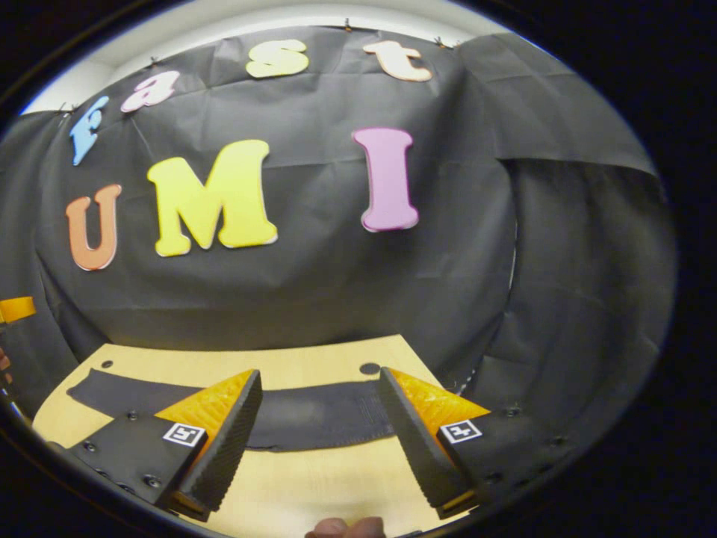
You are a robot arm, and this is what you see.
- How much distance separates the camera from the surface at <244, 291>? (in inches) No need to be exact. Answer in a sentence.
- It's about 22 inches away.
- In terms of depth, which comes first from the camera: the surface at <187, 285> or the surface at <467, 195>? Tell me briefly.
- the surface at <187, 285>
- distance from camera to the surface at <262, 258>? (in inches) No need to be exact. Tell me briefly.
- Depth: 22 inches.
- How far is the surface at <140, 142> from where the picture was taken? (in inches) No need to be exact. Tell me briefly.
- Looks like 16 inches.
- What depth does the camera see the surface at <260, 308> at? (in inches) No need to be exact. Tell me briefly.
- 22 inches, roughly.
